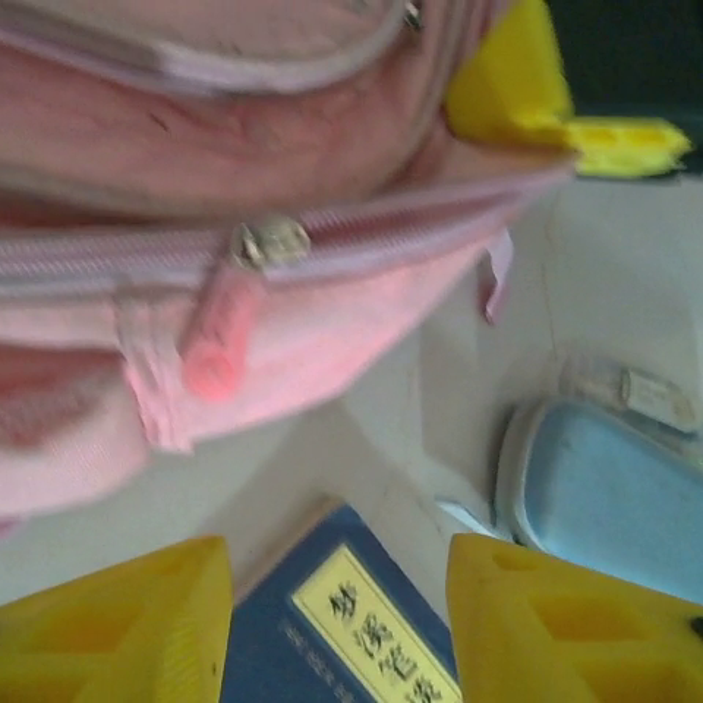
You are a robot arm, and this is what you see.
Counting only the direction the gripper points, the metal zip slider seen at (264, 249) is ahead of the jaw tips by six centimetres.
To bring the fingertips to the yellow label, the gripper must move zero centimetres to the right, thirteen centimetres down and ten centimetres forward.
You point straight at the metal zip slider seen at (264, 249) after moving two centimetres to the left and four centimetres up.
